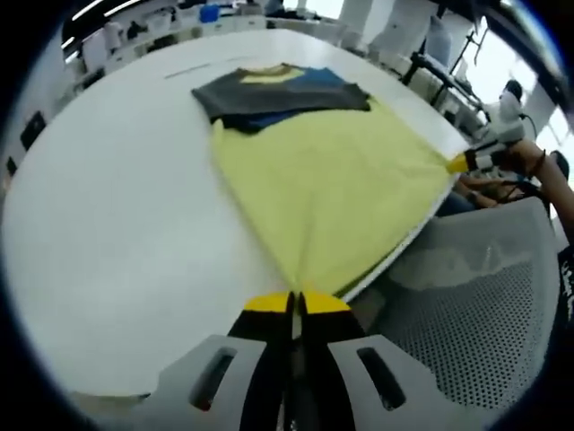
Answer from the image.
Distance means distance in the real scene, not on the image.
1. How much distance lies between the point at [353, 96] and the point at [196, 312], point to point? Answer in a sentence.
The real-world distance between the point at [353, 96] and the point at [196, 312] is approximately 41.5 cm.
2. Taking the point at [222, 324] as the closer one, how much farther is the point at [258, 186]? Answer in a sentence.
With the point at [222, 324] set to zero depth, the point at [258, 186] sits at 5.3 cm.
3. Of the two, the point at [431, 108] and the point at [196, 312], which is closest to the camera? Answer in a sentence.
Of the point at [431, 108] and the point at [196, 312], the camera is closer to the point at [196, 312].
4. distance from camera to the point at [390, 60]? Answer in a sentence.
From the lens, the point at [390, 60] is about 282.8 cm away.
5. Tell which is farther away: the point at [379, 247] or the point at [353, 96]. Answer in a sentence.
In this photo, of the point at [379, 247] and the point at [353, 96], the more distant one is the point at [353, 96].
